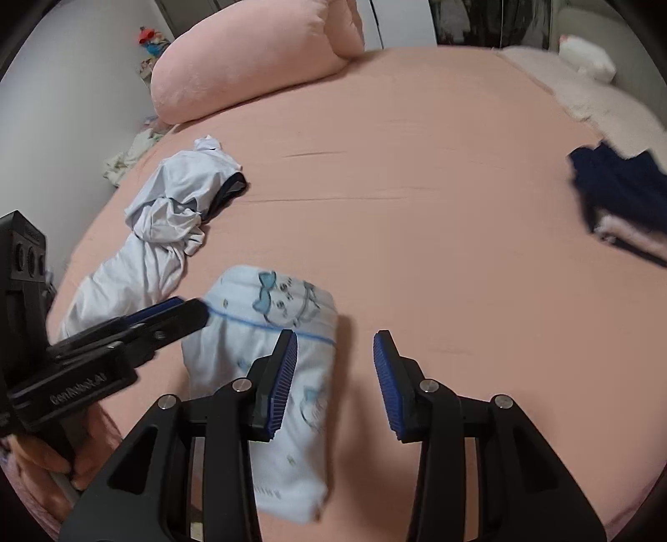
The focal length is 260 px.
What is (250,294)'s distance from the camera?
160 millimetres

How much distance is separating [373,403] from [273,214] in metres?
0.24

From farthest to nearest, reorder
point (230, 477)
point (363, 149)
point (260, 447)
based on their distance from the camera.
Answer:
point (363, 149), point (260, 447), point (230, 477)

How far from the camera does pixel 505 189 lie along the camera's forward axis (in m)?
0.22

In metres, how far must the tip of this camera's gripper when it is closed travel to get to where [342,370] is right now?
0.06

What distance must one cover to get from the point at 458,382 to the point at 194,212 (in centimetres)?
37.0

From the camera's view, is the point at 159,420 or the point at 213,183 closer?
the point at 159,420

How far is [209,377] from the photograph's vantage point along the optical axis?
157mm

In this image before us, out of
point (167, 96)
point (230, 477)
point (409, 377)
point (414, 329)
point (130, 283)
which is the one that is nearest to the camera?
point (230, 477)

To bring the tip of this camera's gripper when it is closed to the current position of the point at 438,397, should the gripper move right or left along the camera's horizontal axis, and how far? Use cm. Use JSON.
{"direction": "right", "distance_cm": 3.3}

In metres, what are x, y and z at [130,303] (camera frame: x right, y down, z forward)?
(-0.253, 0.034, 0.248)

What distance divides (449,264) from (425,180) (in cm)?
11.3

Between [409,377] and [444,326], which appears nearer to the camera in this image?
[409,377]

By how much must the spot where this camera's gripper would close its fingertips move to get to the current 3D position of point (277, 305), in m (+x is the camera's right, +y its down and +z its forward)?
(-0.036, -0.018, 0.030)

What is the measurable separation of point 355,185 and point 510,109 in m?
0.34

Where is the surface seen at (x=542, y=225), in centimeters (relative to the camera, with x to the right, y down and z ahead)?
(20.6, -5.0, 18.8)

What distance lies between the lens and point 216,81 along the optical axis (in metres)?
0.58

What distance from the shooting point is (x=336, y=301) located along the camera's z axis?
215 millimetres

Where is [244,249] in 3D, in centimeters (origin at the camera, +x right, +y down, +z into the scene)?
(-10.2, -3.0, 28.3)

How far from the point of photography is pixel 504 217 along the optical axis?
20.7cm

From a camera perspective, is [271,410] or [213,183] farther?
[213,183]

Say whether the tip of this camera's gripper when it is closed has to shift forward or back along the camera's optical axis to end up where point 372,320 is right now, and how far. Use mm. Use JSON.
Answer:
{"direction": "forward", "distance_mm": 68}

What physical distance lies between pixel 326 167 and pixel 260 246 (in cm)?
13.8

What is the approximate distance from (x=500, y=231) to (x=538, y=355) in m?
0.12

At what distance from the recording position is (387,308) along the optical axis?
0.20 metres

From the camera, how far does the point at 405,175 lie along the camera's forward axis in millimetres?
272

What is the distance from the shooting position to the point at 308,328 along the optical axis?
16.2 centimetres
